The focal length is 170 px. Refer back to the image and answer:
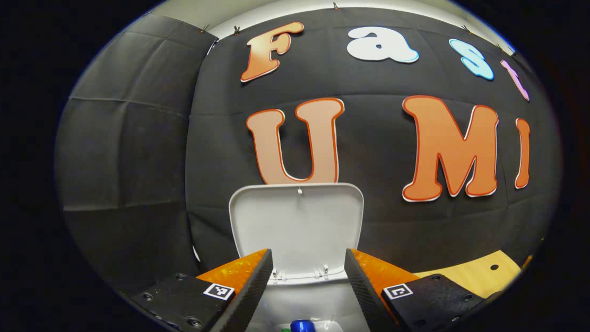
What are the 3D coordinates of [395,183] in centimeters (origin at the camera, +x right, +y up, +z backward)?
(26.5, -5.2, -39.1)

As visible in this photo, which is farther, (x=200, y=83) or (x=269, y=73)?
(x=200, y=83)

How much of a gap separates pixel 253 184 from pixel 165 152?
461 millimetres

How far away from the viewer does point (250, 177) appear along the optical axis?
56.5 cm

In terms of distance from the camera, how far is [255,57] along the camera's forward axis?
0.560 metres

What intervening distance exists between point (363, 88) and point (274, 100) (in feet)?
0.933

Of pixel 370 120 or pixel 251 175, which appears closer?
pixel 370 120

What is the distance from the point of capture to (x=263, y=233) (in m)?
0.255

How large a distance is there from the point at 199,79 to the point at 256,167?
2.000ft

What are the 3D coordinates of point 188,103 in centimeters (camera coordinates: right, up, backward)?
(-52.1, 33.8, -64.9)

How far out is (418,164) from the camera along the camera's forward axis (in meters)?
0.354

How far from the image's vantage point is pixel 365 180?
0.426 meters

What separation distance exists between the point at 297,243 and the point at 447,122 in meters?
0.493

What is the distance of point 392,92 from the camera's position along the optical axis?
1.198 ft

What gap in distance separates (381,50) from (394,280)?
62.4cm

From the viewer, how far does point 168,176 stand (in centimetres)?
60.6

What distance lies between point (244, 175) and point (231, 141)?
0.152 metres

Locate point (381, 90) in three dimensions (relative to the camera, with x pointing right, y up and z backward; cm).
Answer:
(23.5, 23.8, -37.9)

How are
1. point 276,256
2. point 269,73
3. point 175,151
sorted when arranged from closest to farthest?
point 276,256, point 269,73, point 175,151

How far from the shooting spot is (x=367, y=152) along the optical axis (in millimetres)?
416

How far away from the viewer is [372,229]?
0.427 metres

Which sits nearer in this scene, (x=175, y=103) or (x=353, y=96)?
(x=353, y=96)

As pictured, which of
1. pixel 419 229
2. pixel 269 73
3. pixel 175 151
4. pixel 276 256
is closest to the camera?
pixel 276 256
